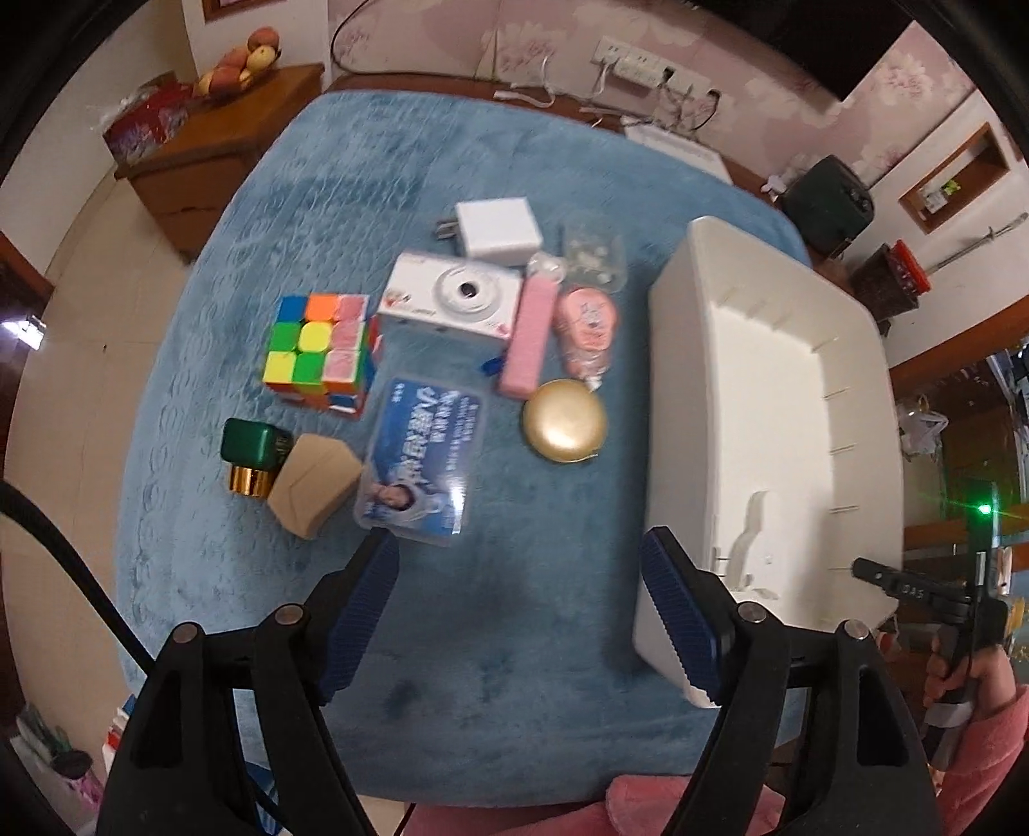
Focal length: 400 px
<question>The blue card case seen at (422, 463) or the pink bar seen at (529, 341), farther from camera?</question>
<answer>The pink bar is farther.</answer>
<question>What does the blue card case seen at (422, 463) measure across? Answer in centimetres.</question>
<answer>About 5.7 cm.</answer>
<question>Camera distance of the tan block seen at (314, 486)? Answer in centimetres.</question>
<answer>Its depth is about 19.9 cm.</answer>
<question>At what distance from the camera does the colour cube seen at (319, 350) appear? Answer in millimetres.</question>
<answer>It's about 189 mm away.</answer>
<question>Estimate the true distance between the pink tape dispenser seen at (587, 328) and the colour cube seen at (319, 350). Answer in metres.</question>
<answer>Roughly 0.174 m in a straight line.</answer>
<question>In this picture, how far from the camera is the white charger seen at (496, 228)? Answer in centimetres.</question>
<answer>25.8 cm or so.</answer>
